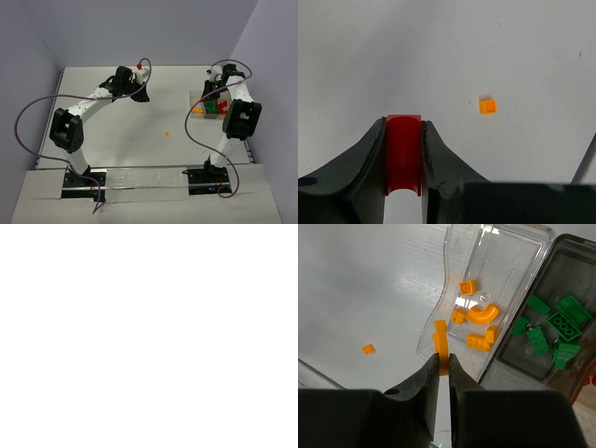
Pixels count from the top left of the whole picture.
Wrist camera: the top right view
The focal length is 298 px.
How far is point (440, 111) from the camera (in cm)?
33.3
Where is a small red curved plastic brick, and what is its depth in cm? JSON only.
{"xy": [403, 160], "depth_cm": 9.2}
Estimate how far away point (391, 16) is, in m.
0.32
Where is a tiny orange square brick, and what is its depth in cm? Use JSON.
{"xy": [487, 106], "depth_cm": 34.9}
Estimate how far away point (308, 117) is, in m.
0.28
